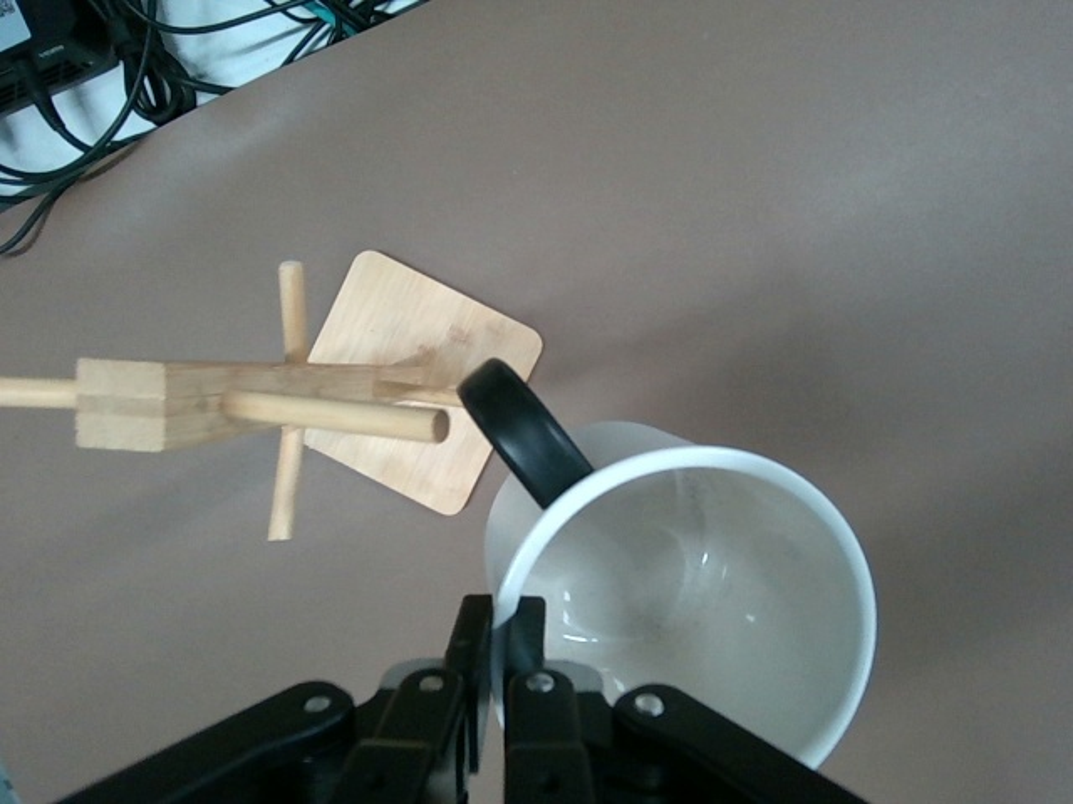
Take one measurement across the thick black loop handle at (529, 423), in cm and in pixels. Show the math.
Physical size: about 1.5 cm
Edges: (497, 449), (547, 410)
Apparent size = sqrt((547 - 497)^2 + (449 - 410)^2) = 63 px
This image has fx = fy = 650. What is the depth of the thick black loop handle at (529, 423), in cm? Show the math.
Distance = focal length * physical size / apparent size = 650 * 1.5 / 63 = 15.5 cm
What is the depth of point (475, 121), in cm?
49.8
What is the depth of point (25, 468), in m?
0.528
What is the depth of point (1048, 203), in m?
0.488
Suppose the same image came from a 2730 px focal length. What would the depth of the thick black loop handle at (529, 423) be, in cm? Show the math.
Distance = focal length * physical size / apparent size = 2730 * 1.5 / 63 = 65.0 cm
